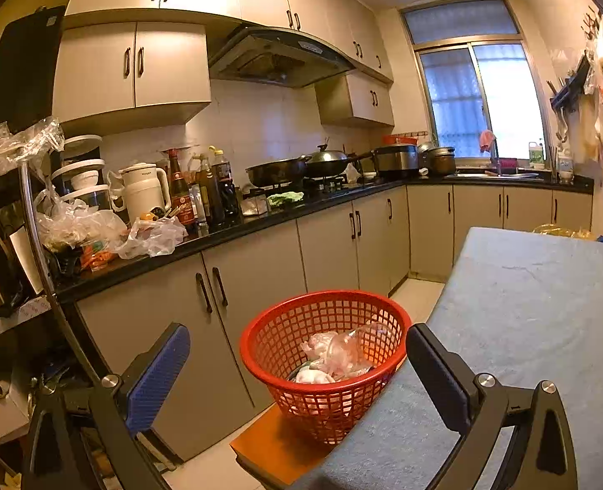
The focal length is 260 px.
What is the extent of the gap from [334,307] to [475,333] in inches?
8.48

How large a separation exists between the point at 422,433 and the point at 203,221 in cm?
83.3

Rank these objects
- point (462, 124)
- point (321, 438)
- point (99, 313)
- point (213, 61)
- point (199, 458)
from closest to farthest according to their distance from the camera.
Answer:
point (321, 438) < point (99, 313) < point (199, 458) < point (213, 61) < point (462, 124)

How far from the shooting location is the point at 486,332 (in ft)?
0.739

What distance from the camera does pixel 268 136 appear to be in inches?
58.06

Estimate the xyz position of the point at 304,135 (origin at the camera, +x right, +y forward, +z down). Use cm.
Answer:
(2.2, 170.0, -77.2)

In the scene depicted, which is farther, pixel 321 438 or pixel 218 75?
pixel 218 75

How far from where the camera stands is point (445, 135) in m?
1.947

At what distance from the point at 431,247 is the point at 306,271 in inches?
45.96

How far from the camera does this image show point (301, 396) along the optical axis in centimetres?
21.9

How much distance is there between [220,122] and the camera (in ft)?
4.021

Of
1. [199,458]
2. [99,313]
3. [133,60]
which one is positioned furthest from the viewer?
[199,458]

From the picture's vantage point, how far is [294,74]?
1324mm

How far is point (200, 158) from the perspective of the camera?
2.529 ft

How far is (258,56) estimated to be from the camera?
1.003 m

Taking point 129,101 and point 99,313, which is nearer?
point 99,313

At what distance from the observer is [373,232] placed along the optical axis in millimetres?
1389

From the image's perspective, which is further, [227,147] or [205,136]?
[227,147]

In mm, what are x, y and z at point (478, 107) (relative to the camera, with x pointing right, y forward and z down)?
(1567, 1625, -1230)

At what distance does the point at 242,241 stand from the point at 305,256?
0.298 meters

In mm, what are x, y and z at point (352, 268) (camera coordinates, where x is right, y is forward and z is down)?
(256, 1269, 118)

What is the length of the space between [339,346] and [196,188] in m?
0.691

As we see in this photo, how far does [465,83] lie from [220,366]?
8.839 feet
